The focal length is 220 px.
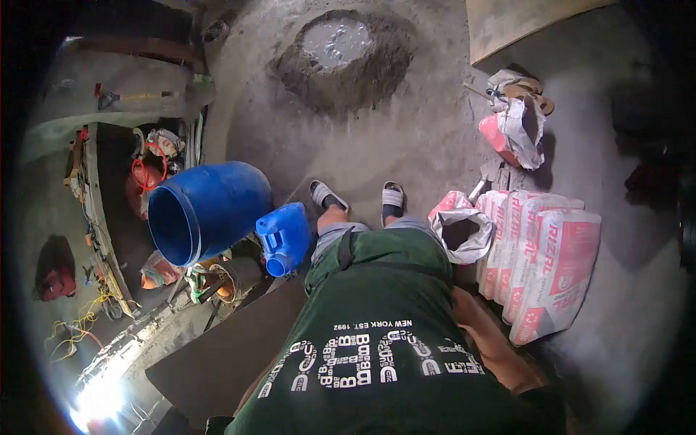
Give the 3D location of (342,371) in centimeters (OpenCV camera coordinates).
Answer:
(-1.3, 16.4, 19.7)

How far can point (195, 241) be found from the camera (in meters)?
0.74

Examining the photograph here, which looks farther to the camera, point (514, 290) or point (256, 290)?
point (256, 290)

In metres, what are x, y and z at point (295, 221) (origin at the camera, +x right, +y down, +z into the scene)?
(-0.327, 0.019, 1.189)

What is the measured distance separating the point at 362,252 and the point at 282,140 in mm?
1135

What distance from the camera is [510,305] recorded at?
0.73 m

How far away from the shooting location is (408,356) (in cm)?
20.9

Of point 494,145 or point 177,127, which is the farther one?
point 177,127

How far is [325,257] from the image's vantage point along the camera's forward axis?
53.2 cm

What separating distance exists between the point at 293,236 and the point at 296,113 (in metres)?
0.75

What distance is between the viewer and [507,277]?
2.622ft

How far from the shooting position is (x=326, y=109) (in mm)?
1192

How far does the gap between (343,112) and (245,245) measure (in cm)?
114.7

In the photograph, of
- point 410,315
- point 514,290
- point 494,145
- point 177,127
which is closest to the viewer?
point 410,315

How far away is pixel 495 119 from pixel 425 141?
1.433 feet

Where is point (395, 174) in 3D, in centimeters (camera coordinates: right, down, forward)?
(23.3, -25.5, 127.1)

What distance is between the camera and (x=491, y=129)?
3.173ft

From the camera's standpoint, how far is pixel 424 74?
1.06 meters

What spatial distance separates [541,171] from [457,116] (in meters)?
0.67

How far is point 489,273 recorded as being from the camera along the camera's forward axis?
0.95 meters

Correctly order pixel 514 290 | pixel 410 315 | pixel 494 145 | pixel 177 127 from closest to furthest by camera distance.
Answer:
1. pixel 410 315
2. pixel 514 290
3. pixel 494 145
4. pixel 177 127

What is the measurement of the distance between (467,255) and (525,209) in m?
0.36

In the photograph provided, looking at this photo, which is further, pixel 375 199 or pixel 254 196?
pixel 375 199
